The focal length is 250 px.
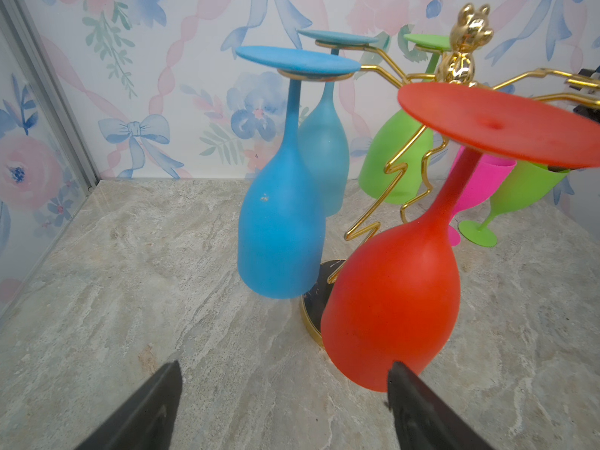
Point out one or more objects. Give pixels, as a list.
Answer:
- red wine glass (393, 297)

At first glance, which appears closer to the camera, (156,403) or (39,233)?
(156,403)

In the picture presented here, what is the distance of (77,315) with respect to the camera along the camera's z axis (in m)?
0.327

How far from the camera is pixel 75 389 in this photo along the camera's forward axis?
26.8 centimetres

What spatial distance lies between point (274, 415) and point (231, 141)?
0.509 m

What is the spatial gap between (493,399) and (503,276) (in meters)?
0.235

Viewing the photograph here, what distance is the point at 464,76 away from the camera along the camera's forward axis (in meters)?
0.187

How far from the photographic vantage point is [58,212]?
19.01 inches

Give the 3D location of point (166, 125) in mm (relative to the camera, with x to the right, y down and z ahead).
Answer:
(-293, -204, 538)

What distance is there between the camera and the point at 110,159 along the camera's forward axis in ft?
1.832

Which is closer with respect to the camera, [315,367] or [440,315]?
[440,315]

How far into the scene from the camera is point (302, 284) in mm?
219

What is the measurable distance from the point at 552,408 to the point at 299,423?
32.0cm

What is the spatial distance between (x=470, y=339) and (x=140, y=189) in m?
0.663

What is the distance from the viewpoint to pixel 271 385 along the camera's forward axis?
0.987 ft

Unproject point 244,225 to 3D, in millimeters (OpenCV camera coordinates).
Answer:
(-46, 1, 202)

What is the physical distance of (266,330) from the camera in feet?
1.145

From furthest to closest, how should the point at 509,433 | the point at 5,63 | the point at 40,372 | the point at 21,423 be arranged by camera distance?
the point at 5,63
the point at 509,433
the point at 40,372
the point at 21,423
